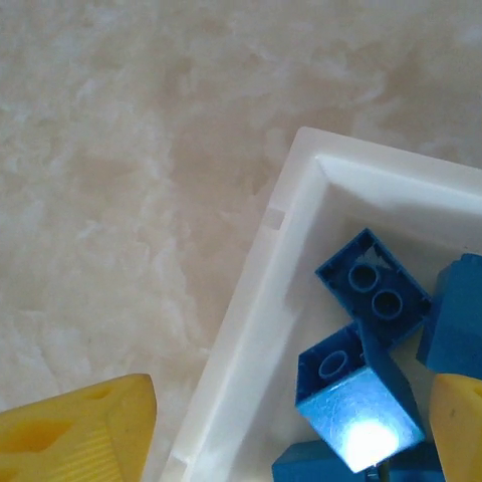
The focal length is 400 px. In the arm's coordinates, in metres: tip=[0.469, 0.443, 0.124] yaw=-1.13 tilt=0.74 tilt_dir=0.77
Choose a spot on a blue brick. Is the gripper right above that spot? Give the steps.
Blue brick: pixel (355, 399)
Going straight down, the gripper lands at: (332, 376)
Gap right in the picture ~ 0.008 m
Gap up in the picture ~ -0.007 m
Picture right, in the arm's axes = (cos(yaw), sin(yaw)) = (cos(-1.13), sin(-1.13)) = (0.427, -0.904)
Picture up, in the arm's axes = (-sin(yaw), cos(yaw)) = (0.904, 0.427)
Move = gap right * picture right + gap up * picture up = 0.008 * (0.427, -0.904) + (-0.007) * (0.904, 0.427) = (-0.003, -0.010) m
New position = tip + move = (0.469, 0.443) + (-0.003, -0.010) = (0.466, 0.433) m
Distance to move = sqrt((-0.003)**2 + (-0.010)**2) = 0.010 m
Lined up (within 0.02 m)? 0.010 < 0.02, so yes
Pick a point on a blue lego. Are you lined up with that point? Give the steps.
Blue lego: pixel (369, 281)
Going straight down, the gripper lands at: (332, 376)
Gap right in the picture ~ 0.011 m
Gap up in the picture ~ 0.038 m
Picture right, in the arm's axes = (cos(yaw), sin(yaw)) = (cos(-1.13), sin(-1.13)) = (0.427, -0.904)
Picture up, in the arm's axes = (-sin(yaw), cos(yaw)) = (0.904, 0.427)
Move = gap right * picture right + gap up * picture up = 0.011 * (0.427, -0.904) + 0.038 * (0.904, 0.427) = (0.039, 0.006) m
New position = tip + move = (0.469, 0.443) + (0.039, 0.006) = (0.508, 0.449) m
Distance to move = sqrt(0.039**2 + 0.006**2) = 0.039 m
Lined up (within 0.02 m)? 0.039 >= 0.02, so no
